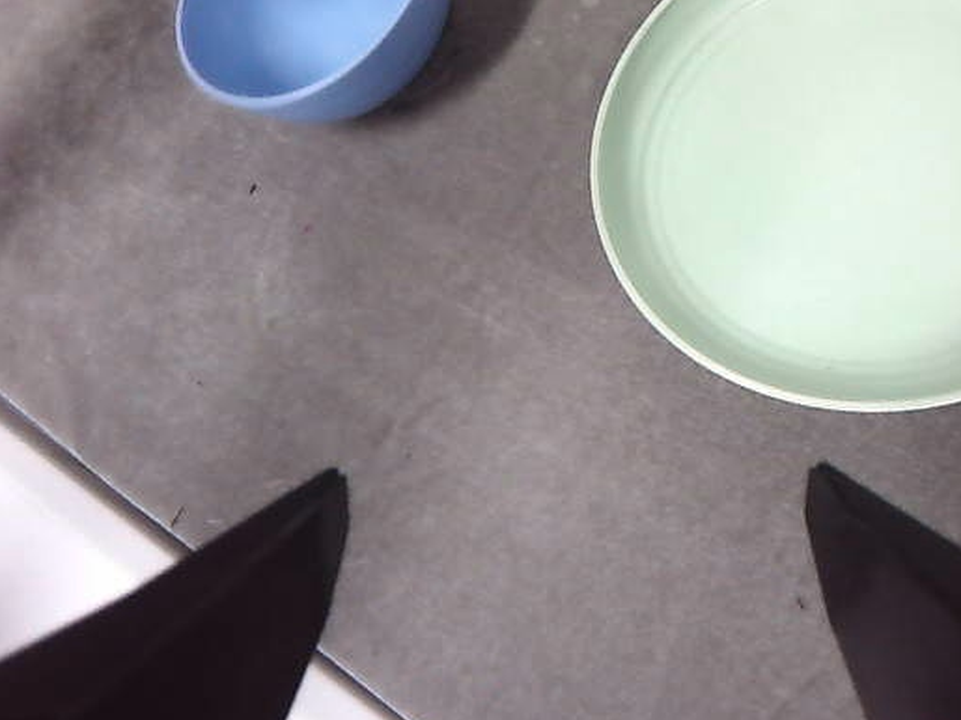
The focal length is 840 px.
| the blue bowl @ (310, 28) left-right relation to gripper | Left. |
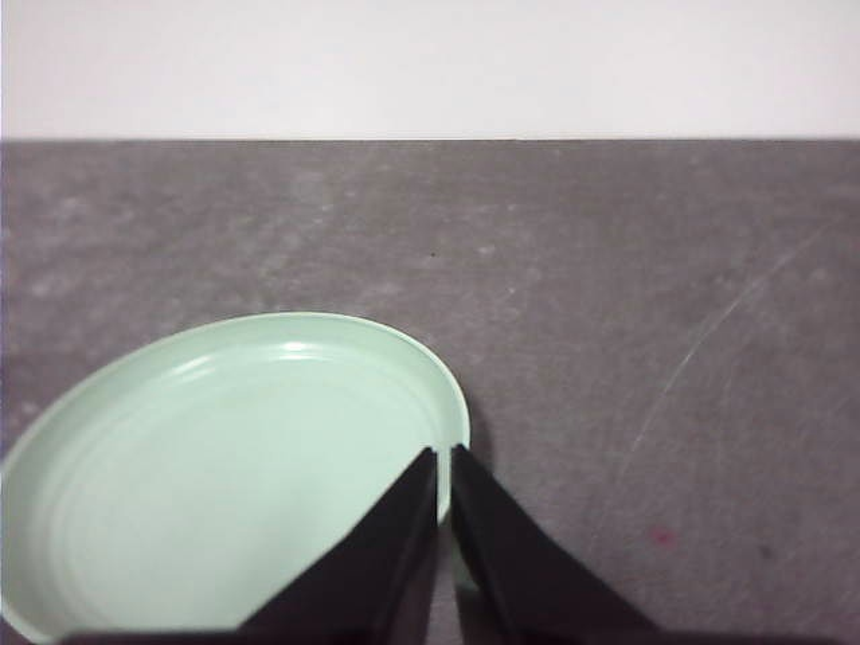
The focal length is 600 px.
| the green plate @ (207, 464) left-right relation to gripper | Left. |
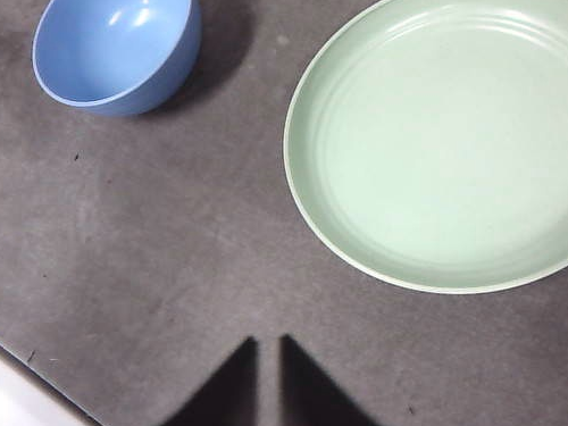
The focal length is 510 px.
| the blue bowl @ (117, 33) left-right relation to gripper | Left. |
